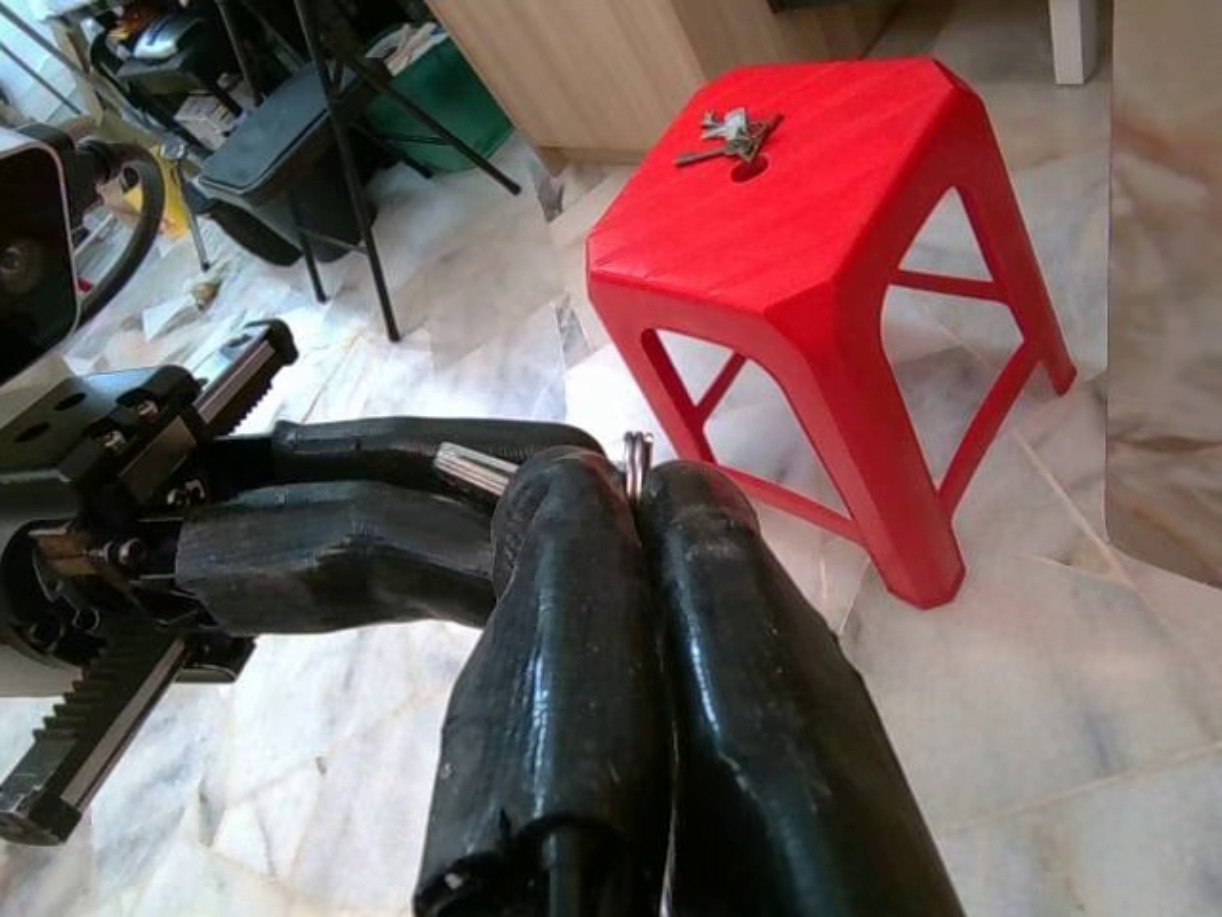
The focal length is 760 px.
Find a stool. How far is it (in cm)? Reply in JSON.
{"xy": [766, 258], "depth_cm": 59.2}
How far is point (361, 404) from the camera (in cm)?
158.4
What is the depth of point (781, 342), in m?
0.583
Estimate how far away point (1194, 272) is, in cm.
33.2
